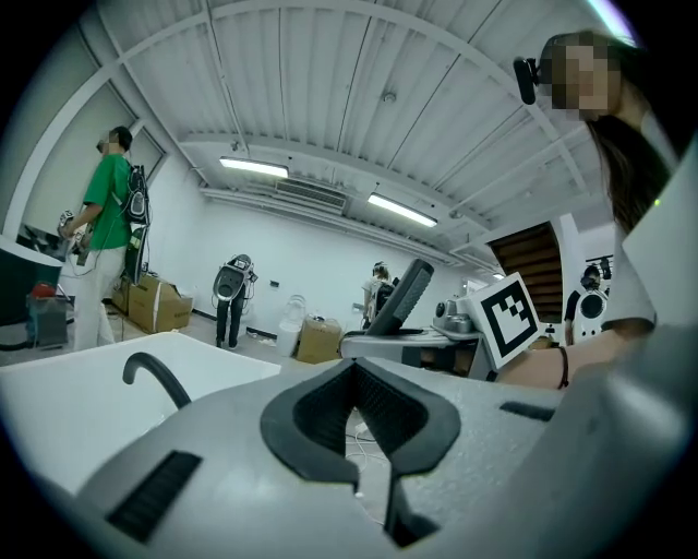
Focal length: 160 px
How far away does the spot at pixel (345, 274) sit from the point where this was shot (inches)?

135.5 inches.

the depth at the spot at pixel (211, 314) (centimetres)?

I'd say 277.7 centimetres.

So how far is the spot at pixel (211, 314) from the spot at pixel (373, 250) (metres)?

Approximately 3.783 metres.

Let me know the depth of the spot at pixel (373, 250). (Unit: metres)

About 3.632 metres from the camera.

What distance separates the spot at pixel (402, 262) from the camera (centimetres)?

Looks like 374.3 centimetres.

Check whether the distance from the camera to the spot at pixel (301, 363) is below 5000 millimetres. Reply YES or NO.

YES

